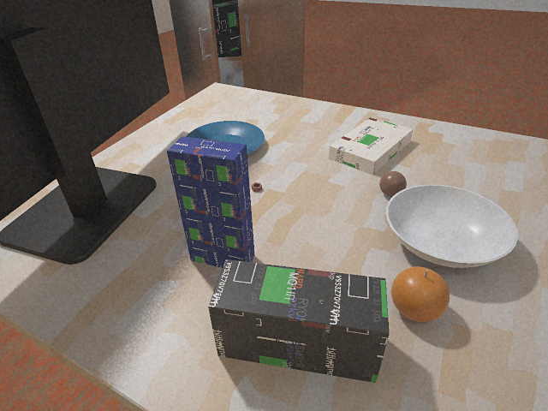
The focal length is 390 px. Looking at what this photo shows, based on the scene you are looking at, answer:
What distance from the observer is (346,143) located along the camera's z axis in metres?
0.730

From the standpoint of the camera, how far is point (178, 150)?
16.97 inches

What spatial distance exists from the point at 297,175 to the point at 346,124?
0.732ft

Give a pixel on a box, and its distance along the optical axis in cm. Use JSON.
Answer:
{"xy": [213, 199], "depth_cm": 45.5}

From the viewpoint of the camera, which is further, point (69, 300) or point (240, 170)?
point (69, 300)

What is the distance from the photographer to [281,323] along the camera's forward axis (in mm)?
368

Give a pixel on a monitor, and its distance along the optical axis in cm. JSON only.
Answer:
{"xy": [13, 124], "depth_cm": 48.4}

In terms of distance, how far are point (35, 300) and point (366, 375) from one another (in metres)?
0.414

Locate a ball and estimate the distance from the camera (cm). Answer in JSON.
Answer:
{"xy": [392, 183], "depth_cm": 61.9}

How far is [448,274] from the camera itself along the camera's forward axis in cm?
51.5

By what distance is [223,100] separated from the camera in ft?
3.192

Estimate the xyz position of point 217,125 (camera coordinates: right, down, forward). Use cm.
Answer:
(-12.3, -17.2, 83.3)

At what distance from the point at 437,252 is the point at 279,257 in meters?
0.212

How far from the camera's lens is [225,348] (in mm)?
415

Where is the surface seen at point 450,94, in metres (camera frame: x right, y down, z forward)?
(1.066, -0.671, 2.432)

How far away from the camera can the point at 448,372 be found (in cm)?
41.1

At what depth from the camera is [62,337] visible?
447mm

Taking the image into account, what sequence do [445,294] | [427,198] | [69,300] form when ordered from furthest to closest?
[427,198] → [69,300] → [445,294]

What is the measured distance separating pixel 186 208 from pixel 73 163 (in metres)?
0.211

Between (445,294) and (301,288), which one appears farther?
(445,294)
